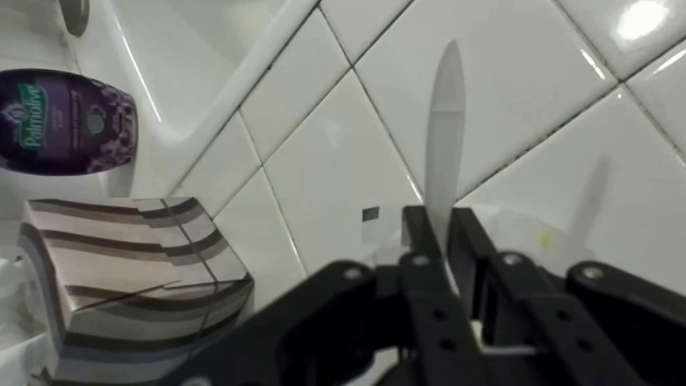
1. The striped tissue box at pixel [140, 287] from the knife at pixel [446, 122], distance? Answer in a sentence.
The estimated distance from the knife at pixel [446, 122] to the striped tissue box at pixel [140, 287] is 251 mm.
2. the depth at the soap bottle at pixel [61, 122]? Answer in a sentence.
From the lens, the soap bottle at pixel [61, 122] is about 470 mm away.
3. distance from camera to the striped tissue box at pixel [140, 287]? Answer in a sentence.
Seen from the camera, the striped tissue box at pixel [140, 287] lies at a depth of 326 mm.
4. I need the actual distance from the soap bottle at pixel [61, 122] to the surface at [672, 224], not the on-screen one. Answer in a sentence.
In the real scene, the soap bottle at pixel [61, 122] and the surface at [672, 224] are separated by 495 mm, point to point.
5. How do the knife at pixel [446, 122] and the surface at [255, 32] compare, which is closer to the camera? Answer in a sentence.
In the depth comparison of the knife at pixel [446, 122] and the surface at [255, 32], the closer one is the knife at pixel [446, 122].
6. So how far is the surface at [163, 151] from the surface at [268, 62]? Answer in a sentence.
Between the surface at [163, 151] and the surface at [268, 62], the distance is 177 mm.
